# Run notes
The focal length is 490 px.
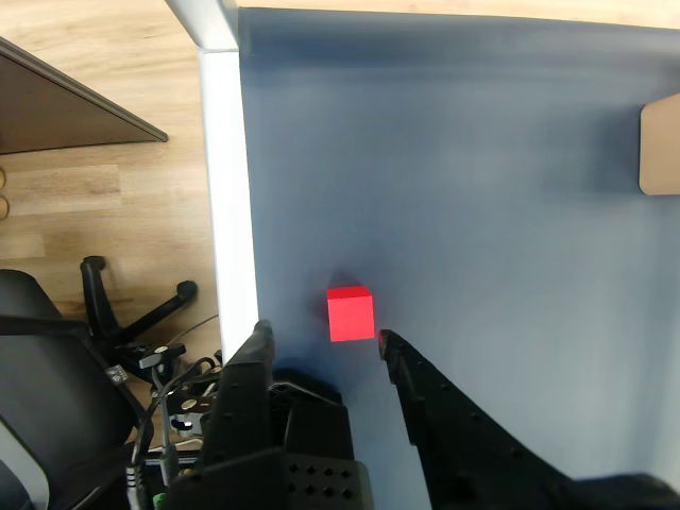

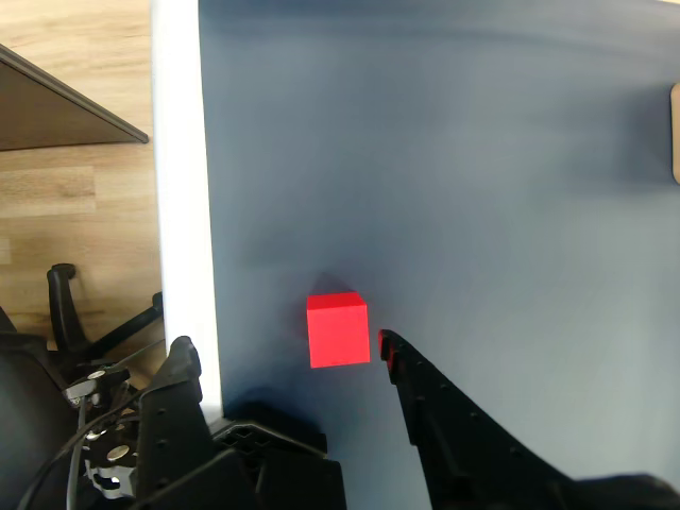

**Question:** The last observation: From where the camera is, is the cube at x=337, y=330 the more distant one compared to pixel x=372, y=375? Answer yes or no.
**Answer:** no

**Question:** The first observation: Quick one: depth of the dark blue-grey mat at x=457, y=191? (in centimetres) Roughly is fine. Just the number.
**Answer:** 22

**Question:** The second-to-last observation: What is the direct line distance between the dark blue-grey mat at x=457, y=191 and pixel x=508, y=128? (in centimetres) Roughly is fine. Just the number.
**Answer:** 4

